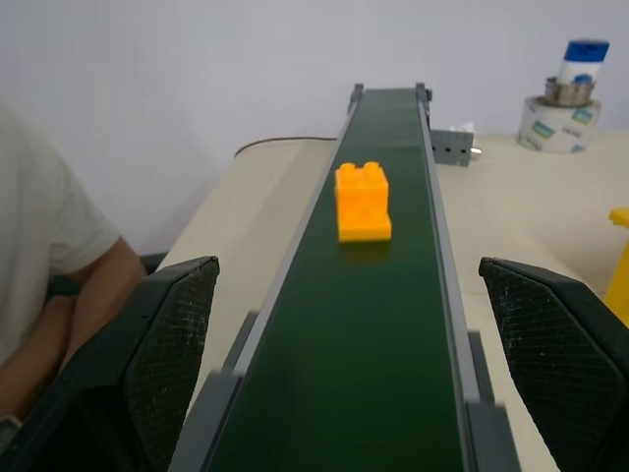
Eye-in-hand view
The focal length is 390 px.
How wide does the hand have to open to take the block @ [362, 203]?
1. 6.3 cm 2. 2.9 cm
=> 2. 2.9 cm
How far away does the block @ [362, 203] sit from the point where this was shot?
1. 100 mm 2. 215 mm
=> 2. 215 mm
